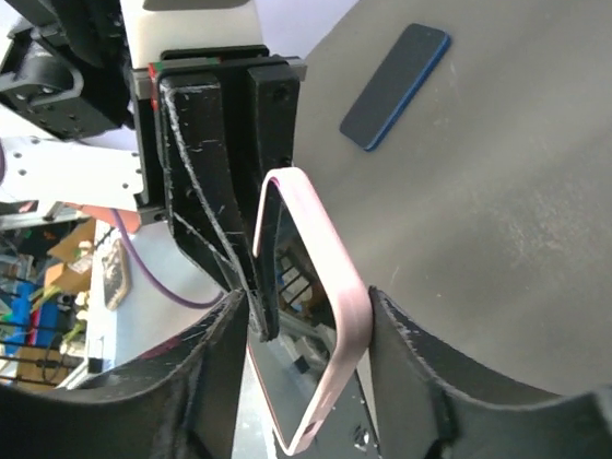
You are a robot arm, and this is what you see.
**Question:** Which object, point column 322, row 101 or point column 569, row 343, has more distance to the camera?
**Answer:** point column 322, row 101

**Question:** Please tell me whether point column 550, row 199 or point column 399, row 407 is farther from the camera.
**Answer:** point column 550, row 199

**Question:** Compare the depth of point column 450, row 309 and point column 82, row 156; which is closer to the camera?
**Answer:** point column 450, row 309

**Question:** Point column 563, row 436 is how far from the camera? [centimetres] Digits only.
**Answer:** 3.9

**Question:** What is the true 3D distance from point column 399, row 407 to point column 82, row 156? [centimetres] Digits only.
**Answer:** 40.6

